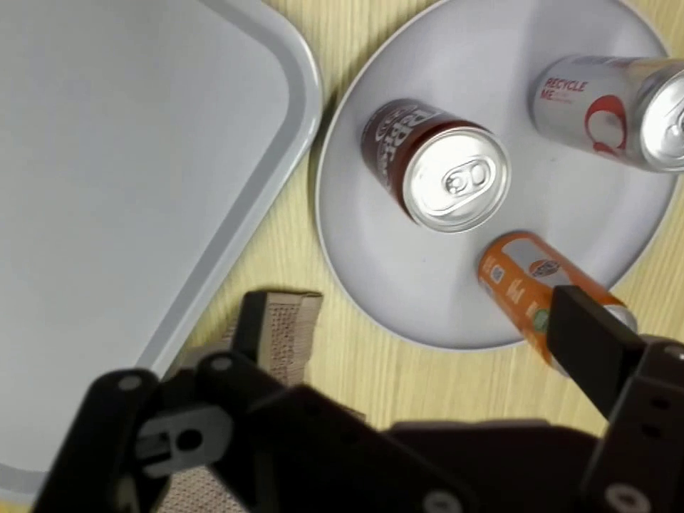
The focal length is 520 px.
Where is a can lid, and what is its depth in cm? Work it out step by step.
Location: (457, 173)
Opposite edges: (405, 179), (509, 179)
Apparent size = 509 − 405 = 104 px
True size ≈ 5.4 cm
Depth = focal length × true size ÷ apparent size = 520 × 5.4 ÷ 104 = 27.0 cm
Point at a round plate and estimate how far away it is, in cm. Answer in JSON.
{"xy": [467, 55], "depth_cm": 33.4}
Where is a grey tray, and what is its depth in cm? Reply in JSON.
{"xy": [83, 130], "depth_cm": 32.2}
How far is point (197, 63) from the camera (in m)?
0.315
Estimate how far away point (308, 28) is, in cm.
31.8
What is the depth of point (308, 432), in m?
0.085
